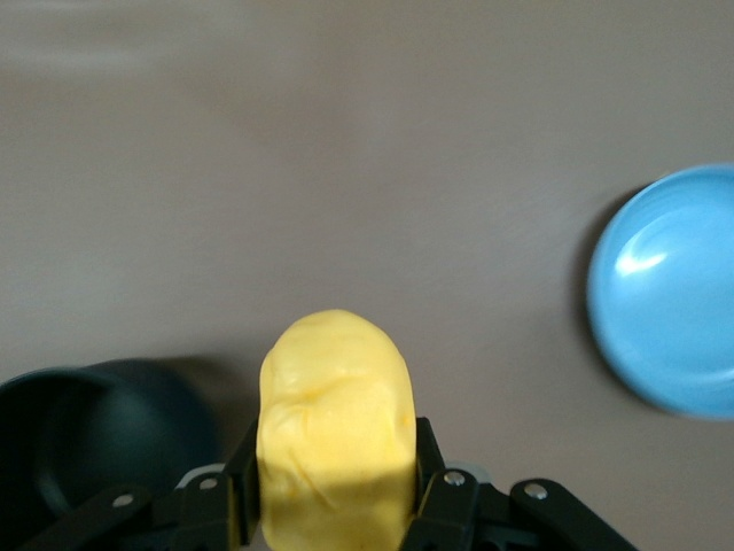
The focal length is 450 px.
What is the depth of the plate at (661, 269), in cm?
36.4
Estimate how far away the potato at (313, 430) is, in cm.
14.1
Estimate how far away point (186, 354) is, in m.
0.376
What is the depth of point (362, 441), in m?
0.132
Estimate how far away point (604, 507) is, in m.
0.363
